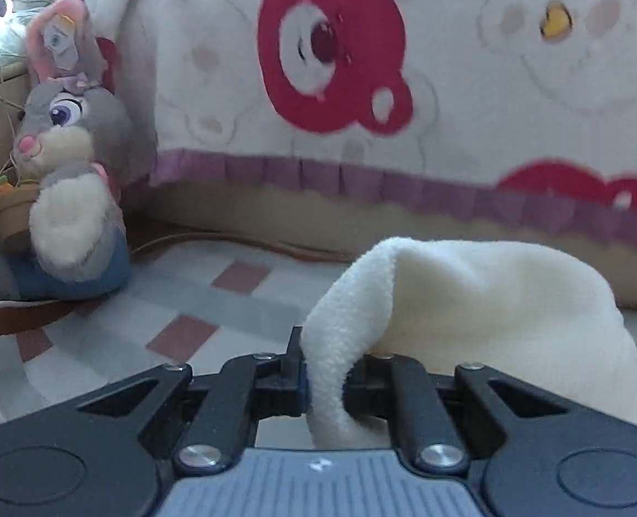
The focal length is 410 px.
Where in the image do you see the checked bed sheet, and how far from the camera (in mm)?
[180,319], 487 mm

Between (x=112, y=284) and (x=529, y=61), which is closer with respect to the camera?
(x=529, y=61)

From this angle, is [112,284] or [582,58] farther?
[112,284]

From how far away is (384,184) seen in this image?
50.8 cm

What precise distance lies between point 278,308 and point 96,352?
0.233 m

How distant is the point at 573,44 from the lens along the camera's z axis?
33.7cm

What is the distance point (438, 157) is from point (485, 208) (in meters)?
0.083

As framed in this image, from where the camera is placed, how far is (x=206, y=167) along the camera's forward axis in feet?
1.813

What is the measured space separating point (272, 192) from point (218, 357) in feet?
0.857

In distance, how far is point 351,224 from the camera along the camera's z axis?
0.559 metres

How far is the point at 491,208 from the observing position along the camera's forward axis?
1.522 feet

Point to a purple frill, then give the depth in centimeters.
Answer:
(422, 192), 49.3 centimeters

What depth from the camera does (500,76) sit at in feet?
1.280

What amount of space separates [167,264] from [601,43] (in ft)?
2.115

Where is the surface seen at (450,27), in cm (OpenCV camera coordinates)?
(14.5, -25.4, 39.0)

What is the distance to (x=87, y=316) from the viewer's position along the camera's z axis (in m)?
0.504

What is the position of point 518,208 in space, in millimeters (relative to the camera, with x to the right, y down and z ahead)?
(236, -59, 447)

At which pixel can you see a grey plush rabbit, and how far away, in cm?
(65,187), 39.1 cm

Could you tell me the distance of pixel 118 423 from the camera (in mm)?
70

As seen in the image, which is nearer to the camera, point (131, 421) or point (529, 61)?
point (131, 421)

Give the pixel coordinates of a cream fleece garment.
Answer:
(495, 319)
